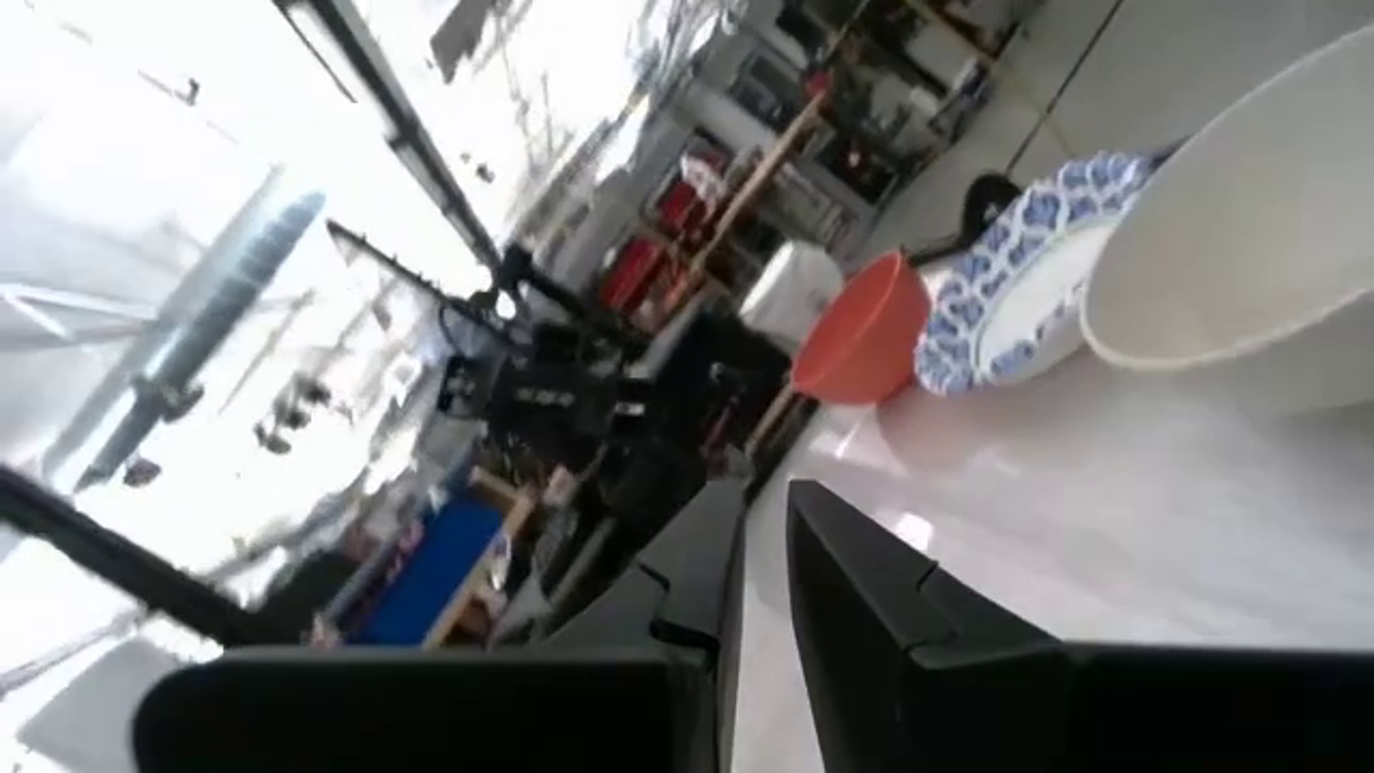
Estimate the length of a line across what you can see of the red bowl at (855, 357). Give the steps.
True size ≈ 13.2 cm
Edge pixels: (829, 402), (917, 278)
Size in the image = √((917 − 829)² + (402 − 278)²) = 152 px
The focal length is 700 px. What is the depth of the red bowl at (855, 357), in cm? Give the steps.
Distance from the camera = focal length × true size / size in the image = 700 × 13.2 / 152 = 60.8 cm
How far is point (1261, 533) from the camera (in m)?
0.240
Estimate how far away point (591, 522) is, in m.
1.312
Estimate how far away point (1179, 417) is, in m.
0.300
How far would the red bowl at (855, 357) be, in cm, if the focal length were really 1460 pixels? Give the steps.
Distance from the camera = focal length × true size / size in the image = 1460 × 13.2 / 152 = 126.8 cm
